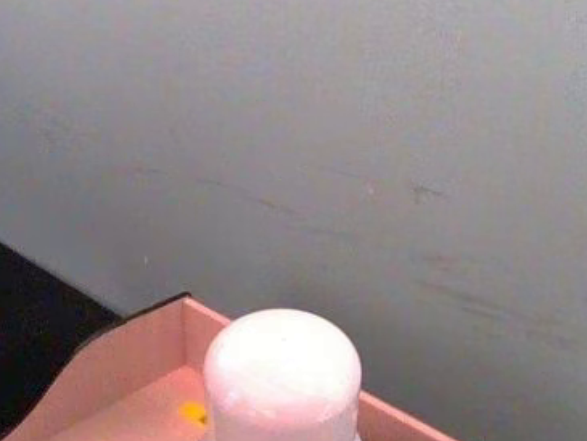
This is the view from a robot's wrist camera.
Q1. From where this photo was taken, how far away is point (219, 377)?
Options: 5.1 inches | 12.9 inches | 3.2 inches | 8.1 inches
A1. 5.1 inches

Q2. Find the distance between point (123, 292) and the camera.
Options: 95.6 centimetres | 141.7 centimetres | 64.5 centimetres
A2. 64.5 centimetres

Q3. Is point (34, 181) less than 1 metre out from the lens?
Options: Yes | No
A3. Yes

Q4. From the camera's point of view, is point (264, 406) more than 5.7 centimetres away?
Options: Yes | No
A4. Yes

